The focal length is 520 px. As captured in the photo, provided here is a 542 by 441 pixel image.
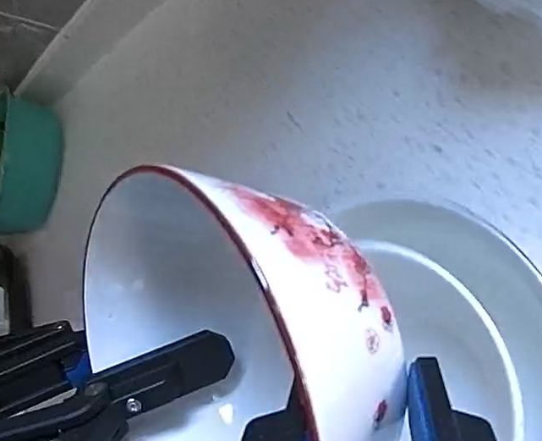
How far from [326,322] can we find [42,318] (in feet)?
2.053

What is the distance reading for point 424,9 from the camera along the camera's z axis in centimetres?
25.4

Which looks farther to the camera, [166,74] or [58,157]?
[58,157]

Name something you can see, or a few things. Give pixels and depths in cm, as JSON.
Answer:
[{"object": "white plate", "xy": [539, 333], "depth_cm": 13.9}, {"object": "teal bowl", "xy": [24, 163], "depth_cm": 57.6}]

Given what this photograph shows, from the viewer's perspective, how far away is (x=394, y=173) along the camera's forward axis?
257mm

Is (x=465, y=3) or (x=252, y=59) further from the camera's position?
(x=252, y=59)

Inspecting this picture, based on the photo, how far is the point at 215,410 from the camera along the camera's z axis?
0.567ft

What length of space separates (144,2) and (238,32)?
164mm

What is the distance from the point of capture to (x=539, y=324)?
0.139m

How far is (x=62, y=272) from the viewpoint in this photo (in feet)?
1.910

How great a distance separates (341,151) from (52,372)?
0.188 m

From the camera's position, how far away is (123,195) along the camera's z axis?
15.9 centimetres

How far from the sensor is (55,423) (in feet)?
0.430

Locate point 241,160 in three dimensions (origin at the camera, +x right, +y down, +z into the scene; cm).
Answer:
(-2.1, -4.1, 35.3)

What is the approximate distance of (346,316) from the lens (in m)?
0.106

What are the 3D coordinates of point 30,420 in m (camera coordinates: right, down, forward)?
(-0.071, 0.055, 0.130)

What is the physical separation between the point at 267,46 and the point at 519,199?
0.707 ft

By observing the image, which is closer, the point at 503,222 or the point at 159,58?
the point at 503,222
